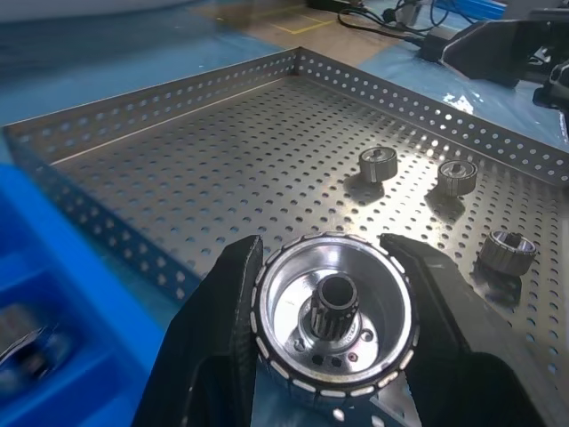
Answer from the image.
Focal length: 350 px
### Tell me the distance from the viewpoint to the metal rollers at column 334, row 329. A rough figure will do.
77 millimeters, roughly.

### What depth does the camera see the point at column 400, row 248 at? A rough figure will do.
About 91 millimeters.

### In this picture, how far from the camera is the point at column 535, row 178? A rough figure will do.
I'd say 396 millimeters.

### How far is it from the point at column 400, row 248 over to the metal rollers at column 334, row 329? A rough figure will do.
Somewhere around 29 millimeters.

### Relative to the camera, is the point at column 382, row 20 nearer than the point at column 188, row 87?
Nope

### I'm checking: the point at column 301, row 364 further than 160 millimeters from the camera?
Nope

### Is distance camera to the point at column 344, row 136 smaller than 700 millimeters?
Yep

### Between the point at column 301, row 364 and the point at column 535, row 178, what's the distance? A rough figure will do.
Around 436 millimeters.

